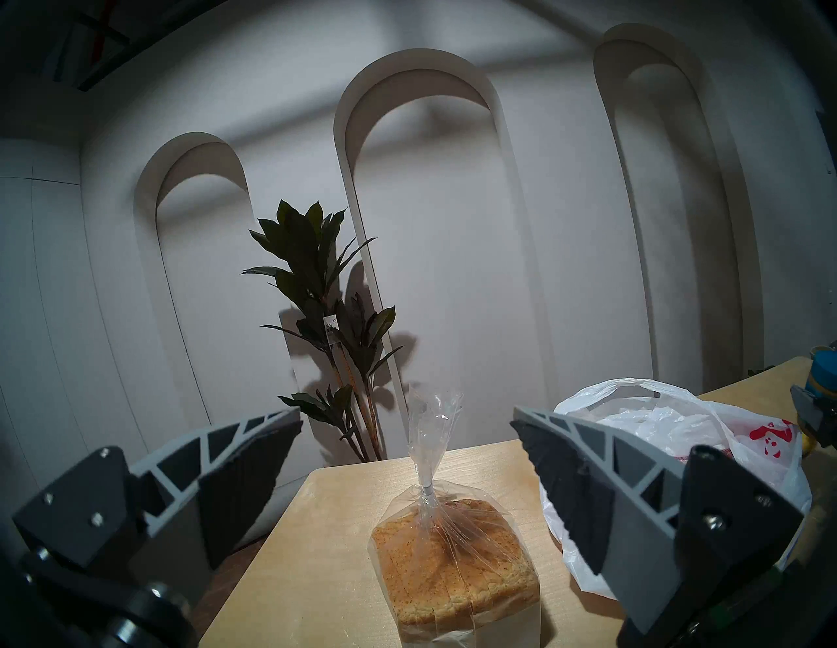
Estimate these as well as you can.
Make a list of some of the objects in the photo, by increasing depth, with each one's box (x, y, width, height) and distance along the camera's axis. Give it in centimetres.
1. bagged bread loaf: [369, 390, 171, 258]; 23.8 cm
2. green potted plant: [243, 201, 155, 260]; 146.5 cm

